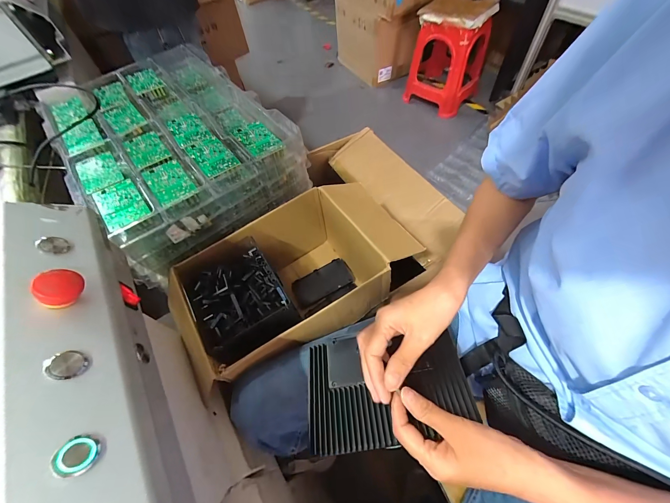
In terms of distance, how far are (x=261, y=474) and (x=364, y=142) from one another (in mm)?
983

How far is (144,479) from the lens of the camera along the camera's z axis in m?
0.18

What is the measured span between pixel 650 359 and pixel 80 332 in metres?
0.40

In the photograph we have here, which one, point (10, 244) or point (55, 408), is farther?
point (10, 244)

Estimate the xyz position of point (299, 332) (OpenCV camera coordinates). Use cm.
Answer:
(-5.5, 12.6, 44.9)

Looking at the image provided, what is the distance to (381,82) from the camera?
5.708 ft

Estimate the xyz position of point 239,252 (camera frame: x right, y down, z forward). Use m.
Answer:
(-0.184, 0.002, 0.550)

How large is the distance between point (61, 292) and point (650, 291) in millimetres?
400

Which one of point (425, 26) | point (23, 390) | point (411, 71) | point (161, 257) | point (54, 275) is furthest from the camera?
point (411, 71)

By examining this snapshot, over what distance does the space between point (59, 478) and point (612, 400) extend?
14.35 inches

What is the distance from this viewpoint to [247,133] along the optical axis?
525mm

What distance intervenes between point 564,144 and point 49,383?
1.344 feet

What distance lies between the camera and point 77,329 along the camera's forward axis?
0.22 meters

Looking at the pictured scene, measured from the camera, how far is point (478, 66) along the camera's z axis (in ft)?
5.28

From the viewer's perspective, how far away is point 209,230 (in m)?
0.52

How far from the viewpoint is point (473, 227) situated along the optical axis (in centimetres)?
38.8

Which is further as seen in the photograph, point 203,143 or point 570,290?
point 203,143

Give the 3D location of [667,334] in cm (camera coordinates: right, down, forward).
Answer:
(20.1, 5.0, 17.3)

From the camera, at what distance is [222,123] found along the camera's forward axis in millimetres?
588

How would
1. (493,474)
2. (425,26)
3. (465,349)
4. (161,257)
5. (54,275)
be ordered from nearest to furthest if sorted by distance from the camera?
(54,275)
(493,474)
(465,349)
(161,257)
(425,26)

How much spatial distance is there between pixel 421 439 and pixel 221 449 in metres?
0.32

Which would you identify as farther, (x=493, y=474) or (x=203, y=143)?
(x=203, y=143)

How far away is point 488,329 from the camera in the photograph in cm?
39.6
